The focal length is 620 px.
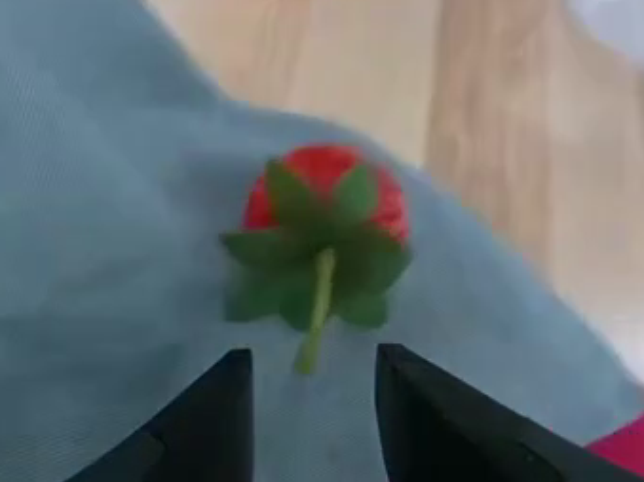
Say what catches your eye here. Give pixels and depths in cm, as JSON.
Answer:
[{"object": "red strawberry", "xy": [327, 222], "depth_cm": 11.9}]

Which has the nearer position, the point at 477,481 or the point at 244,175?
the point at 477,481

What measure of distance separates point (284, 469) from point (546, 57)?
19.2 centimetres

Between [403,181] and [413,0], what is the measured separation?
0.286 ft

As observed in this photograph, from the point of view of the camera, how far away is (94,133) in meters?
0.13

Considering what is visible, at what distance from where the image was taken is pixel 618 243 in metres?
0.21

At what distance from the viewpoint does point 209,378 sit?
88 millimetres

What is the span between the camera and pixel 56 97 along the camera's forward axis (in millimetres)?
126

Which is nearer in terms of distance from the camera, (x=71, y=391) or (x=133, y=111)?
(x=71, y=391)

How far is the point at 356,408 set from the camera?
0.13 metres

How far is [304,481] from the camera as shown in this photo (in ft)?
0.38

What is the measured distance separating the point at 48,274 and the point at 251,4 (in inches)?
4.31

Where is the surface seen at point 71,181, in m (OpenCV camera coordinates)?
(-0.049, -0.012, 0.116)

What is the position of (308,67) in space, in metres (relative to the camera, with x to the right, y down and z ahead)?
(-0.005, -0.050, 0.181)

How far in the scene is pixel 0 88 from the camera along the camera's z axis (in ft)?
0.39

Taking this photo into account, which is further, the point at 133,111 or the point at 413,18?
the point at 413,18

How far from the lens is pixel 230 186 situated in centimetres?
13.4

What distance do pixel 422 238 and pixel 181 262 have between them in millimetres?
64
